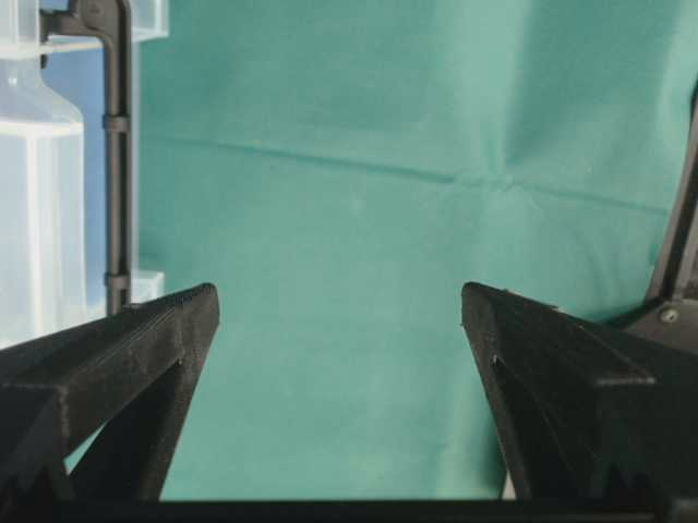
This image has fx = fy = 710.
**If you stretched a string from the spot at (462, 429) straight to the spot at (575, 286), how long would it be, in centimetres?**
10.2 cm

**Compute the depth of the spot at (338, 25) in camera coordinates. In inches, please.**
13.2 in

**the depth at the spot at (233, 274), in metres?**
0.375 m

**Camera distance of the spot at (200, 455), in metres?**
0.409 m

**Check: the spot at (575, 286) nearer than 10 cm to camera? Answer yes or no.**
No

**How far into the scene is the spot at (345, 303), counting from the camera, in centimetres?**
37.8 cm

